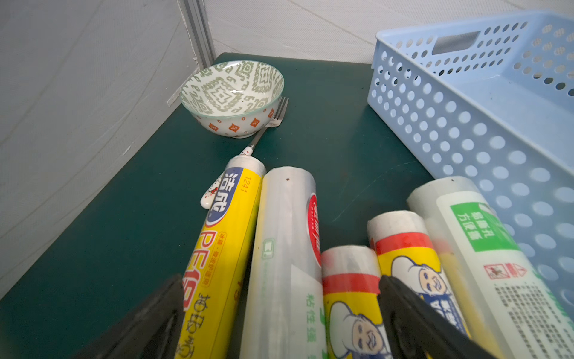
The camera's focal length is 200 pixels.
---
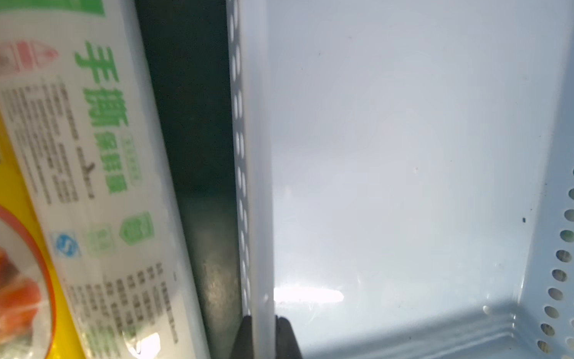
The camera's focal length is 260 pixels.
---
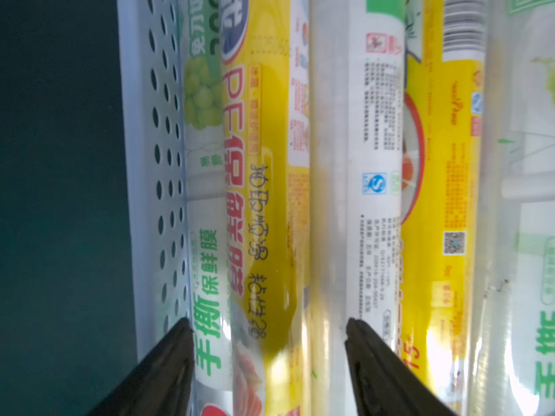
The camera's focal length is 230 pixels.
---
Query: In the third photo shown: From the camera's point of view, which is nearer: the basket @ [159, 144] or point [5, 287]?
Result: That's the basket @ [159, 144].
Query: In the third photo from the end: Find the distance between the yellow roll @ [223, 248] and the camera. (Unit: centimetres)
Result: 13.9 centimeters, roughly.
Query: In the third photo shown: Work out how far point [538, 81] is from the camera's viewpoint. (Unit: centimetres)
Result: Close to 10.6 centimeters.
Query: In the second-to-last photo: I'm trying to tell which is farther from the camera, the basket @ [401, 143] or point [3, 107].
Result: The basket @ [401, 143] is further.
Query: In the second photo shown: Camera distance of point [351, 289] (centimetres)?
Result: About 15.8 centimeters.
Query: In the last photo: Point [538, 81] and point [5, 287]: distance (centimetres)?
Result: I get 31.9 centimeters.
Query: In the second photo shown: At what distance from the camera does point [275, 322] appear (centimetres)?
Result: I'd say 8.3 centimeters.
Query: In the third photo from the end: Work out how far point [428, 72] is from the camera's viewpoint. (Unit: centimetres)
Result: Approximately 18.6 centimeters.
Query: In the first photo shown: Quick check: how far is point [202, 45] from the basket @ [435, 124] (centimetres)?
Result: Approximately 45.2 centimeters.
